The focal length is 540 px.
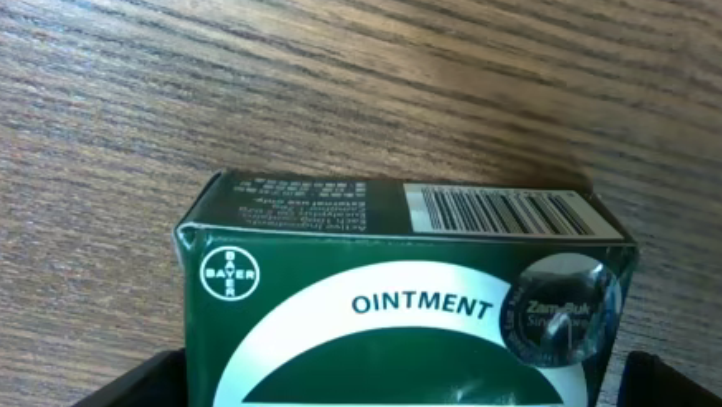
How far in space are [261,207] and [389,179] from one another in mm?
26

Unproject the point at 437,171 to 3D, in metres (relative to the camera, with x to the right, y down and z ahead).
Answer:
(0.013, -0.006, 0.093)

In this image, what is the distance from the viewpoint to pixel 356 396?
0.074m

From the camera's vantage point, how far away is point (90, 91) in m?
0.090

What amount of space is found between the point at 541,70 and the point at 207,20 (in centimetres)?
5.4

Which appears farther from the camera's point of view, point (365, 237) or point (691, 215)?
point (691, 215)

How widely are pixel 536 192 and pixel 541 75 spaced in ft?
0.065

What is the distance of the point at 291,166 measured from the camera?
0.093 meters

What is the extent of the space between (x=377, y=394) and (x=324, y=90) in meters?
0.048

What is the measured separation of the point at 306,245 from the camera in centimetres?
6.8

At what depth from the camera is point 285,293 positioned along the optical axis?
7.0 cm

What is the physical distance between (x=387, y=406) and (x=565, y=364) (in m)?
0.025

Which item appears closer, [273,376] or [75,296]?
[273,376]

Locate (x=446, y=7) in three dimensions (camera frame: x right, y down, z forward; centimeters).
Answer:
(1.4, -3.1, 8.3)

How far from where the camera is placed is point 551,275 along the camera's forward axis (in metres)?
0.068

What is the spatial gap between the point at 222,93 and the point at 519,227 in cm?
5.2

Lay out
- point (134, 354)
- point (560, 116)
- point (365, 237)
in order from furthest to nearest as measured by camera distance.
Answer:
point (134, 354)
point (560, 116)
point (365, 237)

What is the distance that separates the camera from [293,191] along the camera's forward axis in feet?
0.276

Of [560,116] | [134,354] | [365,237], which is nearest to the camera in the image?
[365,237]

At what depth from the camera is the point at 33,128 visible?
0.304ft

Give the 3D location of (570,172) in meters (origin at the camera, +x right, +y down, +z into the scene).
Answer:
(0.037, -0.005, 0.092)

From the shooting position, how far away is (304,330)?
0.233ft
